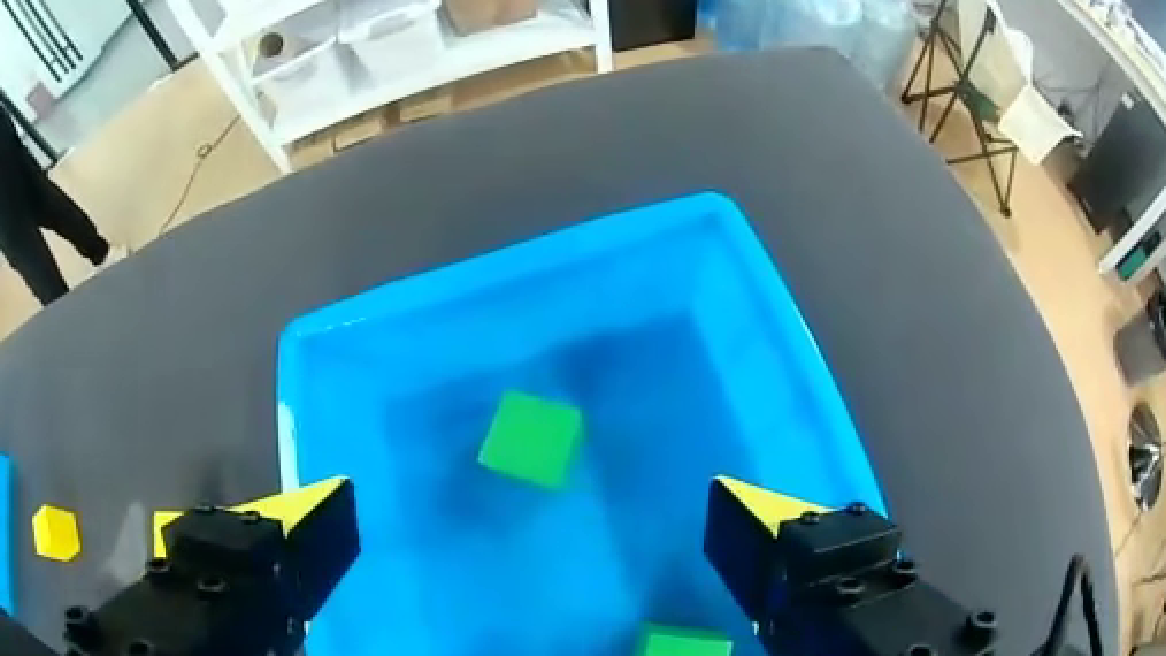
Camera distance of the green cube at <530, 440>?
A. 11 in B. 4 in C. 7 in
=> C. 7 in
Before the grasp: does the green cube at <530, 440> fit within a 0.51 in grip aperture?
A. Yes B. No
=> B. No
